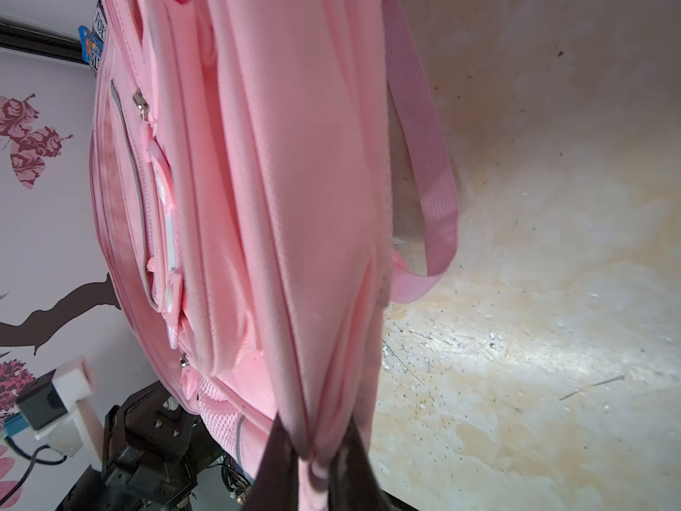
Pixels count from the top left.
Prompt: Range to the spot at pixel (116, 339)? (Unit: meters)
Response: I'd say 0.622 meters.

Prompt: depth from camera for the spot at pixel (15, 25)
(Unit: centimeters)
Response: Maybe 49.5 centimeters.

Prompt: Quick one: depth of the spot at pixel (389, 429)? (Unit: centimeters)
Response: 28.2 centimeters or so.

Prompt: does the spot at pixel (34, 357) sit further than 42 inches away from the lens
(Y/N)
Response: N

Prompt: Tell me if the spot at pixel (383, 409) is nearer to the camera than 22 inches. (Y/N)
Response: Y

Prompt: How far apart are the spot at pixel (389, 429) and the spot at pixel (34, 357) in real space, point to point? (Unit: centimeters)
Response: It's about 70.2 centimeters.

